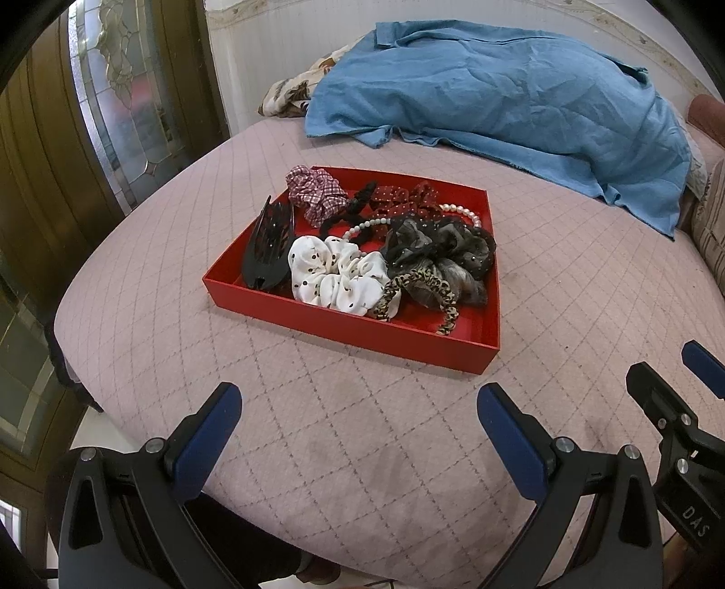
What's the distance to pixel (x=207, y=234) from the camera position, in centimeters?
About 32.1 cm
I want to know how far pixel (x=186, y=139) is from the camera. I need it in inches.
About 31.0 in
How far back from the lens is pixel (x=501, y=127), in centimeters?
About 44.0 cm
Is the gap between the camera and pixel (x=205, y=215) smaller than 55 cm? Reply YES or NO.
YES
